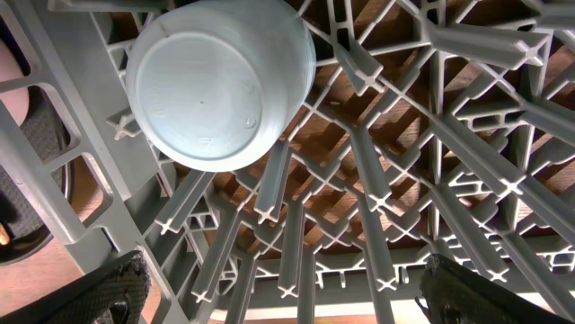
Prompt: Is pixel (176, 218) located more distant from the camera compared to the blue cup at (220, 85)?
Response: Yep

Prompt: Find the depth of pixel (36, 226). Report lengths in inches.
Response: Approx. 11.5 in

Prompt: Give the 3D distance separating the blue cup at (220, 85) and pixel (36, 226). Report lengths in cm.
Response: Approx. 31.4 cm

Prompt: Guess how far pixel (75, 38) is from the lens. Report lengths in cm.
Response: Approx. 16.4 cm

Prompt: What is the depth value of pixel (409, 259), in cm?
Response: Approx. 24.7 cm

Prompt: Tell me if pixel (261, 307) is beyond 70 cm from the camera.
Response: Nope

